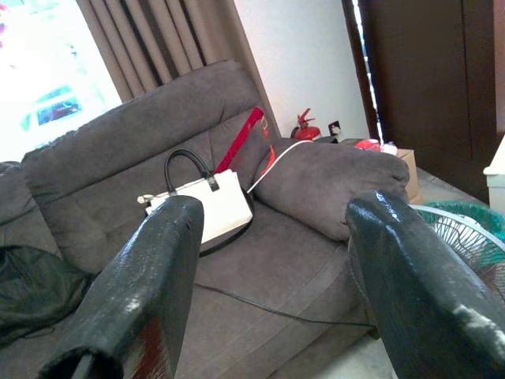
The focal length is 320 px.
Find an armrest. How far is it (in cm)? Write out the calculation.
Pixel: (311, 185)
Endpoints: (312, 227), (354, 148)
Size in pixels = √((354 - 312)² + (227 - 148)²) = 89 px
True size ≈ 26.4 cm
Depth = focal length · true size / size in pixels = 320 · 26.4 / 89 = 94.9 cm
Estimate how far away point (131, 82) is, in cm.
133.3
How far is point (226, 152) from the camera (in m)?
1.158
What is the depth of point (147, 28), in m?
1.324
